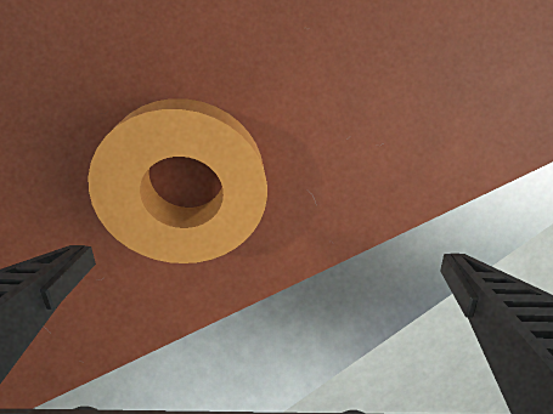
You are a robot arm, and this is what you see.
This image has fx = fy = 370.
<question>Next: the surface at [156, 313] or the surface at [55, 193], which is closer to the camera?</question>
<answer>the surface at [55, 193]</answer>
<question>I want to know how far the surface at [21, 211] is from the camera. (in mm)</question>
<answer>169 mm</answer>
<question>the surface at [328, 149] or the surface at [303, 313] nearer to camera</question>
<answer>the surface at [328, 149]</answer>
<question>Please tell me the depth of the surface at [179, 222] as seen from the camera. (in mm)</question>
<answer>163 mm</answer>
